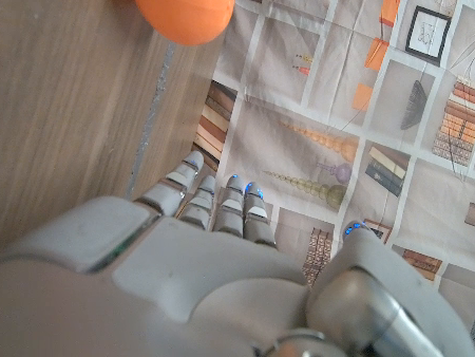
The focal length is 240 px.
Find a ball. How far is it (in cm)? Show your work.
Position in the image: (185, 3)
Endpoints: (140, 11), (231, 11)
Apparent size = 231 - 140 = 91 px
Physical size ≈ 6.2 cm
Distance = focal length · physical size / apparent size = 240 · 6.2 / 91 = 16.4 cm
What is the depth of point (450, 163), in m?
0.583
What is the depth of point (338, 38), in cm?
54.1
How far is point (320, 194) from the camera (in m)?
0.564
